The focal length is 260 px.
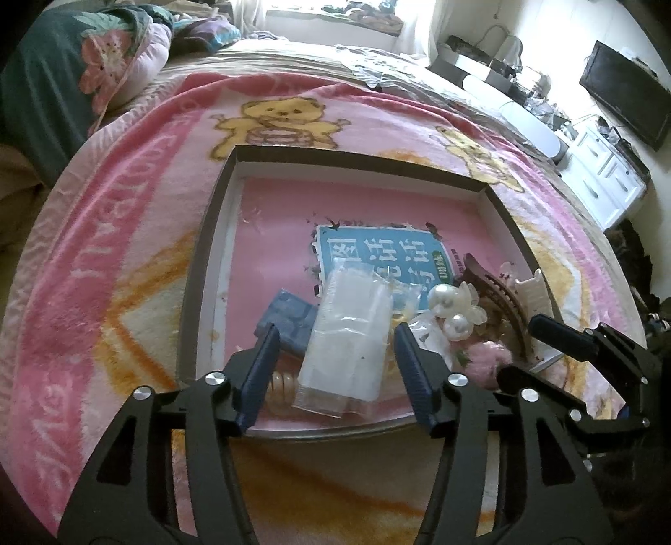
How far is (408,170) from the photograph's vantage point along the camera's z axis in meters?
0.26

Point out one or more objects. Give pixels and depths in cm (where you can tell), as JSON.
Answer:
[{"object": "clear plastic packet", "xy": [348, 331]}, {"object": "pink teddy-bear blanket", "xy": [139, 201], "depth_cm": 19.6}, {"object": "pearl hair ornament", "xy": [451, 306], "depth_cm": 16.6}, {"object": "shallow cardboard box lid", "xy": [218, 218], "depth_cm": 17.4}, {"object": "small blue box", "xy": [289, 319], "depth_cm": 13.9}]

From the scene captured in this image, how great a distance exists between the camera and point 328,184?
0.815ft

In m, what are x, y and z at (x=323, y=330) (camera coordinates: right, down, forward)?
(-0.006, 0.032, 0.126)

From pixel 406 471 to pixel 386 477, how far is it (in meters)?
0.01

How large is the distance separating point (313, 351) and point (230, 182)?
0.520ft

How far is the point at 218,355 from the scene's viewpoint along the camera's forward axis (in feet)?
0.46

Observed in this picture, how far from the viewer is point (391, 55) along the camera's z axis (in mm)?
1145

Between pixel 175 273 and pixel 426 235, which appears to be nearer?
pixel 175 273

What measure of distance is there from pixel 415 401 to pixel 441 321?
0.10 meters

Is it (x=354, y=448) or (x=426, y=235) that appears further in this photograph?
(x=426, y=235)

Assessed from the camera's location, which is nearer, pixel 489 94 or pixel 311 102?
pixel 311 102

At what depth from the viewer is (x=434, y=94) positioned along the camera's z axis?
60.8 centimetres

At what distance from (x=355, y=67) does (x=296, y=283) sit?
33.35 inches

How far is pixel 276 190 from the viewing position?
0.754 ft

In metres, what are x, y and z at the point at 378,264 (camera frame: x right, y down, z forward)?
(0.035, -0.002, 0.203)

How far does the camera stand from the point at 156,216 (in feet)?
0.63

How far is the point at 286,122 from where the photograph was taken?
0.32m
